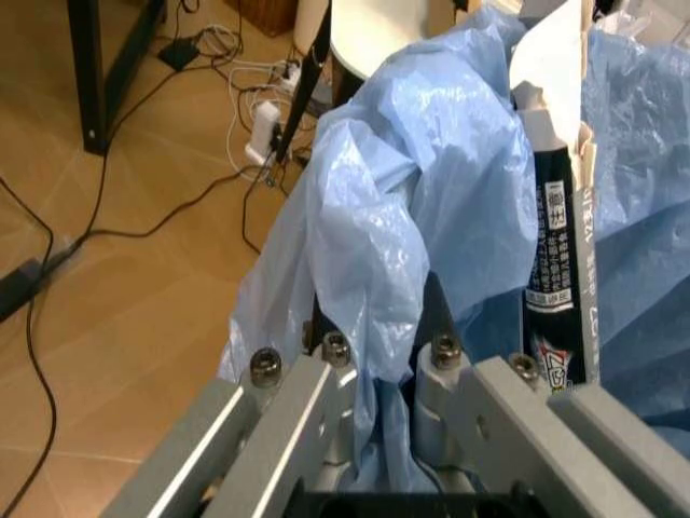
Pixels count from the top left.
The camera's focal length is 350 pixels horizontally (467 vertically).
> Does the surface at 165,341 lie farther from the camera than the surface at 28,451? Return a boolean.
true
> Does the surface at 280,106 lie farther from the camera than the surface at 218,134? Return a boolean.
true
> Does the surface at 206,179 lie farther from the camera than the surface at 199,67? Return a boolean.
false
> Work out how far the surface at 188,81 is from the camera's viewpoint. [m] Number only.
1.39
> Give me the direct distance from the surface at 280,106 to the surface at 28,451. [m] Number only.
1.23
> Next, the distance between the surface at 218,134 and the surface at 188,81. [m] Number only.
0.25
